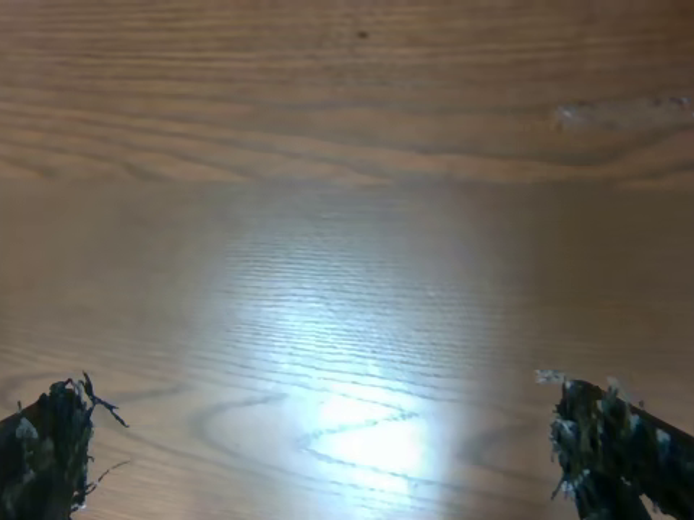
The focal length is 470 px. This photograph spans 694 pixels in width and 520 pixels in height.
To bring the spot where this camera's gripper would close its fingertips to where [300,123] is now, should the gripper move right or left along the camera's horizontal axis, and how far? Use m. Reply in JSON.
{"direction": "left", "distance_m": 0.026}

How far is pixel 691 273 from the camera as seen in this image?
0.320 m

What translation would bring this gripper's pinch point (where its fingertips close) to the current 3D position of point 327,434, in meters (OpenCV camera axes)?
(-0.009, 0.112, 0.299)

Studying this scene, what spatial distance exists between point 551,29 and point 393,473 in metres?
0.345

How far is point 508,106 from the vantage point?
307mm

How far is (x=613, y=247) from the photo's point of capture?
32.2cm

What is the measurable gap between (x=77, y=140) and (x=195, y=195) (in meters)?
0.107

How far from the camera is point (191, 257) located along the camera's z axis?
14.46 inches

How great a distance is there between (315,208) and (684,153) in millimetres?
234

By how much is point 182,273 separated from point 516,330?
0.259 m

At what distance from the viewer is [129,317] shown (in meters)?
0.391

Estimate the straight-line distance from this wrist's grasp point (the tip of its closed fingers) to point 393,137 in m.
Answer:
0.258

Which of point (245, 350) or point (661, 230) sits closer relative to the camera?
point (661, 230)

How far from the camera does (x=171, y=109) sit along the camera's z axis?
1.105ft

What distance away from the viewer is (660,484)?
71mm

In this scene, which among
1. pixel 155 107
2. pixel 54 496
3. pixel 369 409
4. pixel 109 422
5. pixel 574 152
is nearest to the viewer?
pixel 54 496

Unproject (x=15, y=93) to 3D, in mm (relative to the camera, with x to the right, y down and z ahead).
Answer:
(-264, -133, 350)

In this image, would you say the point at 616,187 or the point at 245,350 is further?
the point at 245,350

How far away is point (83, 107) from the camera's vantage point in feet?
1.134

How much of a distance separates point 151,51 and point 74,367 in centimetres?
28.8

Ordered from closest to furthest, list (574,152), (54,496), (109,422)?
(54,496) < (574,152) < (109,422)

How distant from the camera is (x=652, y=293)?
32.7 centimetres

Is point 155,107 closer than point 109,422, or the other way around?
point 155,107

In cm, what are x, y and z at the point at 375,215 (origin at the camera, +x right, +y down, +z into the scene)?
(1.9, -3.1, 33.8)

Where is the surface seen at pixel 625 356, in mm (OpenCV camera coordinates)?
(193, 67, 341)

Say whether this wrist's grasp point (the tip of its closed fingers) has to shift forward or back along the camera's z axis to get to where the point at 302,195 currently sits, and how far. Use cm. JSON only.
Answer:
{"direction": "forward", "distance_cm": 24.7}

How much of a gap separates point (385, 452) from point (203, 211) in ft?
0.805
